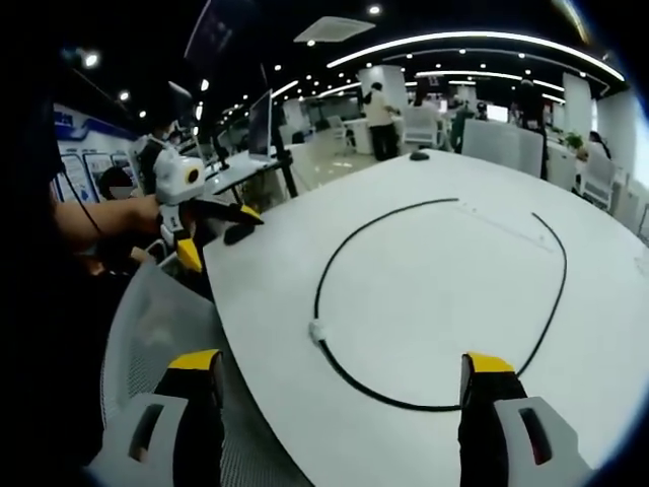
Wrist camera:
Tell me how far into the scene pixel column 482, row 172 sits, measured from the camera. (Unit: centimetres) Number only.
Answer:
67.4
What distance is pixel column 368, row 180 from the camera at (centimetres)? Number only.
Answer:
74.3
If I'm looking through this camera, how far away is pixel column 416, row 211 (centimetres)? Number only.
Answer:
50.8
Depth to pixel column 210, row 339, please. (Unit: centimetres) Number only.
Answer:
29.9
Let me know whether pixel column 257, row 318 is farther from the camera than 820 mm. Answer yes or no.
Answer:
no
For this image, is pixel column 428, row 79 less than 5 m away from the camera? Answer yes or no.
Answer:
yes
